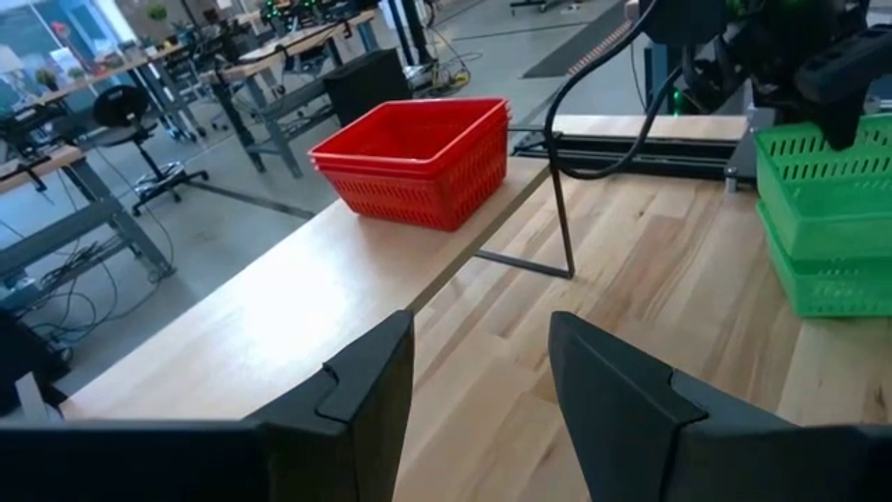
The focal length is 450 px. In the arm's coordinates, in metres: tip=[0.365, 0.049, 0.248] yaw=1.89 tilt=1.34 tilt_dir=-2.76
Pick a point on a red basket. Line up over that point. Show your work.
Red basket: at (413, 162)
Where the gripper would land: below the picture
Error right in the picture ≈ -0.051 m
Error up in the picture ≈ 0.242 m
Picture right, in the arm's axes = (cos(yaw), sin(yaw)) = (cos(1.89), sin(1.89)) = (-0.314, 0.949)
Picture up, in the arm's axes = (-sin(yaw), cos(yaw)) = (-0.949, -0.314)
Move = error right × picture right + error up × picture up = -0.051 × (-0.314, 0.949) + 0.242 × (-0.949, -0.314) = (-0.214, -0.124) m
New position = tip + move = (0.365, 0.049) + (-0.214, -0.124) = (0.151, -0.075) m
Length of the move = √((-0.214)² + (-0.124)²) = 0.247 m
Lined up already (within 0.02 m)? 0.247 ≥ 0.02, so no
